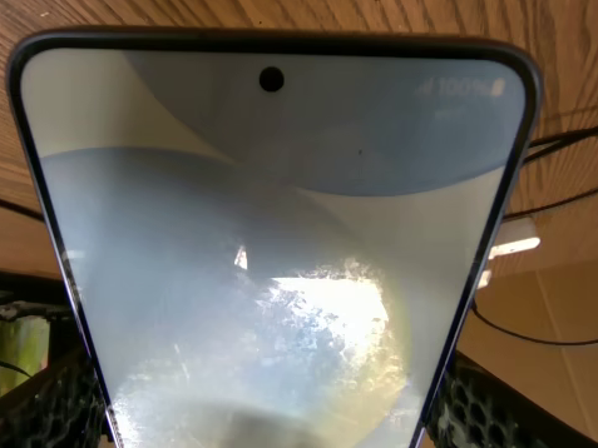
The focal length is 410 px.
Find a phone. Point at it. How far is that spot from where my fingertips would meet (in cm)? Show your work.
Where the fingertips would meet: at (271, 367), depth: about 9.5 cm
Phone: at (276, 168), depth: about 6.6 cm
Ahead = object depth - fingertip depth = 6.6 - 9.5 = -2.9 cm
Right of the fingertips: about 0.1 cm
Down from the fingertips: about -4.3 cm
Distance = sqrt(ahead^2 + right^2 + down^2) = sqrt((-2.9)^2 + 0.1^2 + (-4.3)^2) = 5.2 cm
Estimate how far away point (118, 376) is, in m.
0.091
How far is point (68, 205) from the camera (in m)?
0.071
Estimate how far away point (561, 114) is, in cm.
24.4
